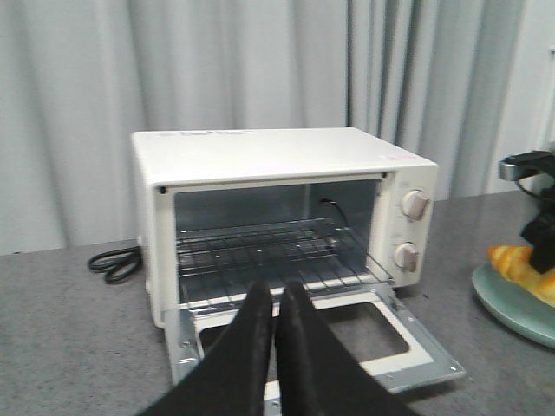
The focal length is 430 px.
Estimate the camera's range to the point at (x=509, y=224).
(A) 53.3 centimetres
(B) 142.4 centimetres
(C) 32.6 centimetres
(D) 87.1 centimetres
D

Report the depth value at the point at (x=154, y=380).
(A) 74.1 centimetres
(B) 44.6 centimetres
B

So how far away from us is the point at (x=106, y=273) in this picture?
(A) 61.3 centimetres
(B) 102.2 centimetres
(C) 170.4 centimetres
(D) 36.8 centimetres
A

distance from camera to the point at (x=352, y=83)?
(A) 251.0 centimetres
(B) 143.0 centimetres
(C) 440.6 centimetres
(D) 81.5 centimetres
D

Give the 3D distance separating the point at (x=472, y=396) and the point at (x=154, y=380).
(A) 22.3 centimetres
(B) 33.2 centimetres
B

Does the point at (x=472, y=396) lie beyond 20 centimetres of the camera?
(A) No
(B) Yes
B

